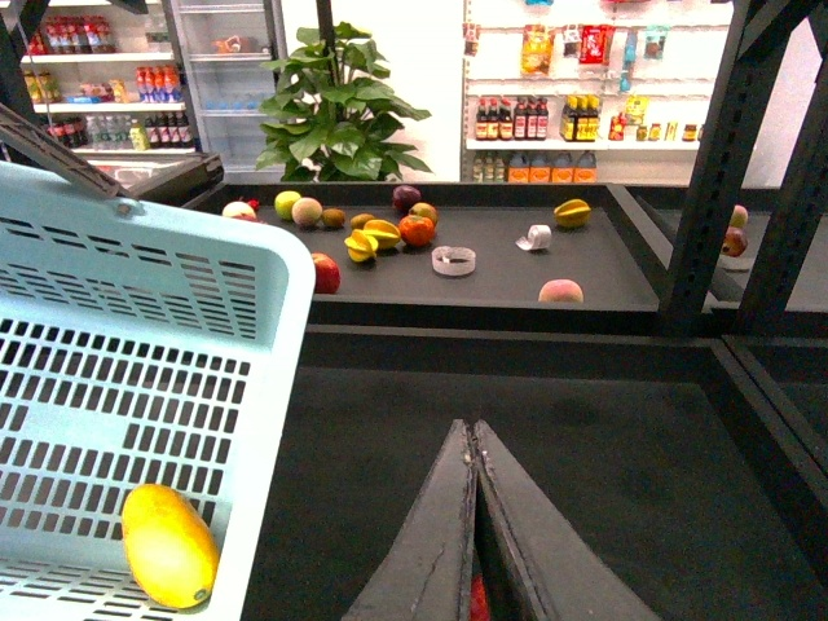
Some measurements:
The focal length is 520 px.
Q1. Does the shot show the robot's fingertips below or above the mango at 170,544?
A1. Above

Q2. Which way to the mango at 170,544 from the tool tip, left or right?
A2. Left

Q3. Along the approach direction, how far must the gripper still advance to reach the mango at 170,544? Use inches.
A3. 6.2 in

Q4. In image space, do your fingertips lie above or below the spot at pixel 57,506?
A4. Above

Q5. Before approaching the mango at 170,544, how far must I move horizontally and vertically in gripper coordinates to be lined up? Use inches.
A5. Left by 7.2 in; down by 10.0 in

